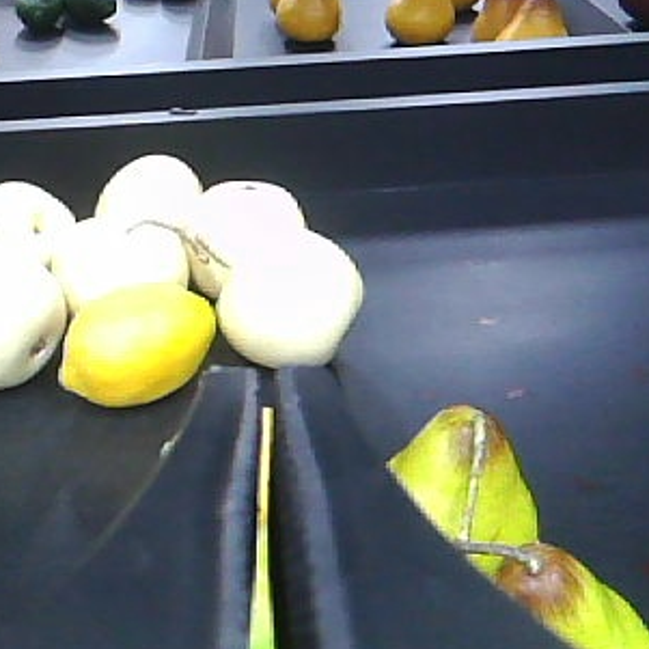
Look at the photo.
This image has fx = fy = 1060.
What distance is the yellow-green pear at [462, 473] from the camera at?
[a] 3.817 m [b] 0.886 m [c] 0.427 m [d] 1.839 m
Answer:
c
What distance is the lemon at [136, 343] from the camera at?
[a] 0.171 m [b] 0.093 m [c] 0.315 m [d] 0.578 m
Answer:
d
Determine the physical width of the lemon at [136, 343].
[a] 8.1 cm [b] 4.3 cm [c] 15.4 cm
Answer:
a
